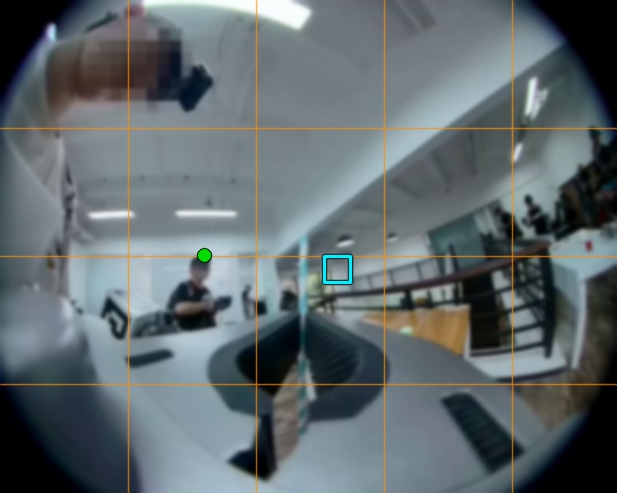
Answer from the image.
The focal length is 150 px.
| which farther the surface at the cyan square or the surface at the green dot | the surface at the cyan square |
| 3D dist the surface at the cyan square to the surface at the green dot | 6.8 meters |
